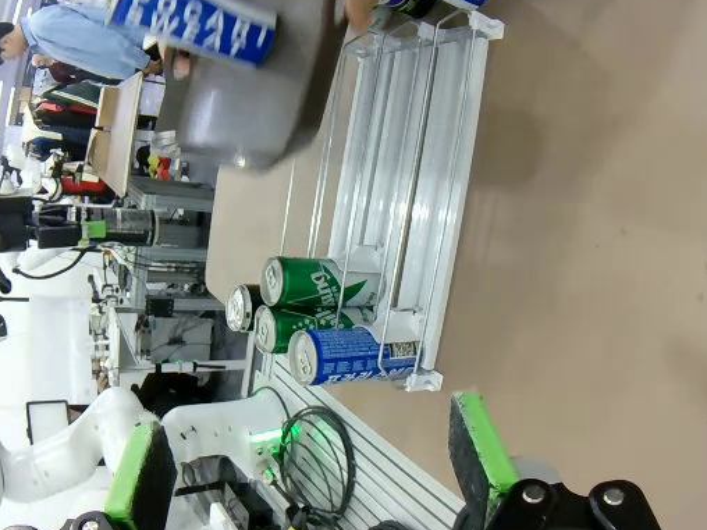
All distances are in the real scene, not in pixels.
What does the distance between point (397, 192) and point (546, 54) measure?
229 mm

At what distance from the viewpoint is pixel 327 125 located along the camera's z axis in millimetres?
710

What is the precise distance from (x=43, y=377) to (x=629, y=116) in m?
2.697

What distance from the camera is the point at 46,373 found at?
2232mm

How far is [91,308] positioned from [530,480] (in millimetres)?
2849

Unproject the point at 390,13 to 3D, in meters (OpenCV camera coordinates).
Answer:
(0.048, -0.321, 0.589)

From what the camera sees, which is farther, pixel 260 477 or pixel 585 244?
pixel 260 477

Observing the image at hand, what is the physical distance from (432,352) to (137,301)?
246.0cm

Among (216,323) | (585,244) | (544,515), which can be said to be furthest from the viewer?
(216,323)

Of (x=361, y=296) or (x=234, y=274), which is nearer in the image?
(x=361, y=296)

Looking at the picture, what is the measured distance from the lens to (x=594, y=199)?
0.378 m

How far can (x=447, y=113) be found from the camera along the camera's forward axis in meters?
0.511

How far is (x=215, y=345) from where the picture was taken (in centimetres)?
355.9

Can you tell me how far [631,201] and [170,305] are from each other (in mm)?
2695

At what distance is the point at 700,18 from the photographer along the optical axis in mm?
291

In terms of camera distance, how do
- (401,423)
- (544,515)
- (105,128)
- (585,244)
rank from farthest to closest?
(105,128) → (401,423) → (585,244) → (544,515)

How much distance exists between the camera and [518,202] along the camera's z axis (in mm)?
442

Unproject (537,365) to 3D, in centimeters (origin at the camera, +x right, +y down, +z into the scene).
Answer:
(16.1, 8.7, 41.7)

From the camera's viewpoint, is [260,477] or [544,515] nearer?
[544,515]

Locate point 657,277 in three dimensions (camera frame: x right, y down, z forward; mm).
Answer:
(228, 8, 332)

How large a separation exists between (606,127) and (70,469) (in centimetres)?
97.8

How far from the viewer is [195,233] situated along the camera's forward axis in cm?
303.2

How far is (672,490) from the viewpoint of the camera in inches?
11.83
